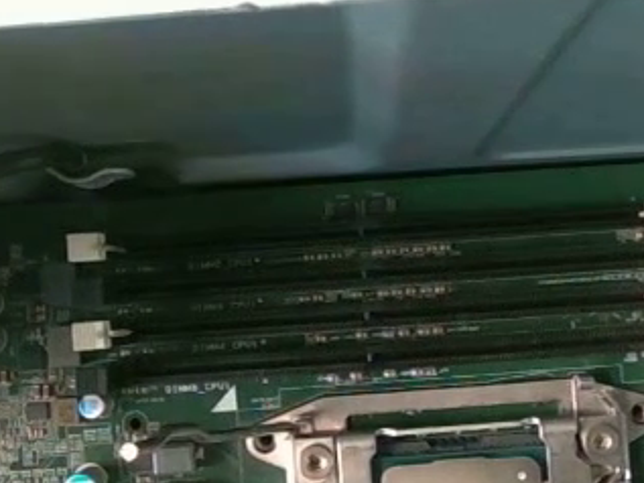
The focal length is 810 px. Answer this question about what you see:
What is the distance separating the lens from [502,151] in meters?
0.184

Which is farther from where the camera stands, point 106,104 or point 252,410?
point 252,410

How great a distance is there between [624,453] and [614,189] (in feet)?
0.213

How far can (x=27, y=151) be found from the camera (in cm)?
16.8

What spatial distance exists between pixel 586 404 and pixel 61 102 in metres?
0.137

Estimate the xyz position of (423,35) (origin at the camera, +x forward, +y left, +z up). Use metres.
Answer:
(0.101, -0.013, 0.026)

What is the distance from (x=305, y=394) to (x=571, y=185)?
0.084 m

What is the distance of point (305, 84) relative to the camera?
0.131 meters

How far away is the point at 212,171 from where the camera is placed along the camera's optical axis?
0.199 metres

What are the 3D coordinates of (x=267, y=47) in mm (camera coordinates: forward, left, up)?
(113, 7, 27)

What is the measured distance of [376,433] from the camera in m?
0.192

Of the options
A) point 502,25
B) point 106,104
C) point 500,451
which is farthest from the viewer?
point 500,451

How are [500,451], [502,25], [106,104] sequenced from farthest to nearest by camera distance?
[500,451]
[106,104]
[502,25]

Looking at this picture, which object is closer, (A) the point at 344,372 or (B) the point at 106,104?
(B) the point at 106,104

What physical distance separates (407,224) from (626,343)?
62 mm

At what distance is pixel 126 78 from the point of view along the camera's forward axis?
125 millimetres

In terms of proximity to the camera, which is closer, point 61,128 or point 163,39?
point 163,39

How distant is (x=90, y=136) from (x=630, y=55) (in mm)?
106

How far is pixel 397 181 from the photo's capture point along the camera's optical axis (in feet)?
0.660

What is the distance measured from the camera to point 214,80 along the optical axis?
0.419ft

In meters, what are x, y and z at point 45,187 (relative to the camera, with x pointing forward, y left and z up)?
(0.197, 0.066, 0.013)

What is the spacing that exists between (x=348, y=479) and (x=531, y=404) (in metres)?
0.049

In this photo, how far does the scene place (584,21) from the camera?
98mm
